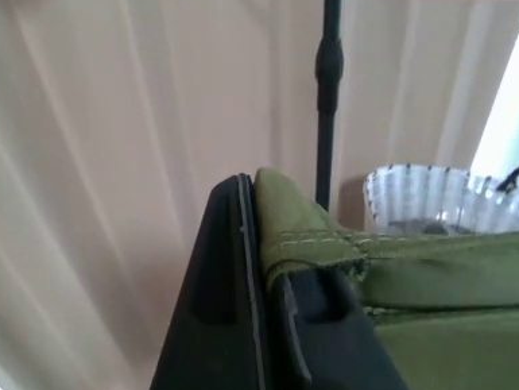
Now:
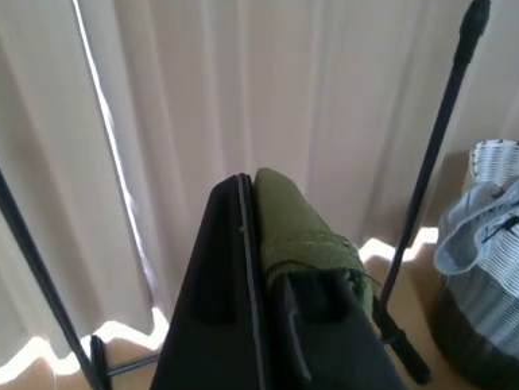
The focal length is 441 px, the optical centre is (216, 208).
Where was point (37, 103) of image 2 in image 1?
out of view
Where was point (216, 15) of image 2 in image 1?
[7, 104]
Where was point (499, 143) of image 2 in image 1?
[390, 170]
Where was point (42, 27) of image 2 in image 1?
out of view
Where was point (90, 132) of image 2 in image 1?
out of view
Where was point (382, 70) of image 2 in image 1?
[247, 120]
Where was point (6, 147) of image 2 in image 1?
out of view
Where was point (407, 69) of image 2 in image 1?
[275, 113]
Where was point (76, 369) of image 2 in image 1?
out of view
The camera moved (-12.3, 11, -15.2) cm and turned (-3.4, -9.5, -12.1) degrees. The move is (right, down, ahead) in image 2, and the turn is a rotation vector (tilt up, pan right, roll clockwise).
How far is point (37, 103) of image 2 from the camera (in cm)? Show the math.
Same point in image 1: out of view, so can't triangulate
Depth ≈ 72.6 cm
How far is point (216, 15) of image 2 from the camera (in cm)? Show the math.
Same point in image 1: (7, 104)
Lens distortion: small
Without the rotation = (7, 104) rotated by (3.4, 9.5, 12.1) degrees = (115, 50)
Shift in x = 115 − 216 = -101 px
Pixels from centre = 115 − 216 = -101 px
Depth = (focal length × move right − pixels from centre × move ahead) ÷ shift = (441 × (-12.3) − (-101) × (-15.2)) ÷ (-101) = (-5424.3 − 1535.2) ÷ (-101) = -6959.5 ÷ (-101) = 68.9 cm
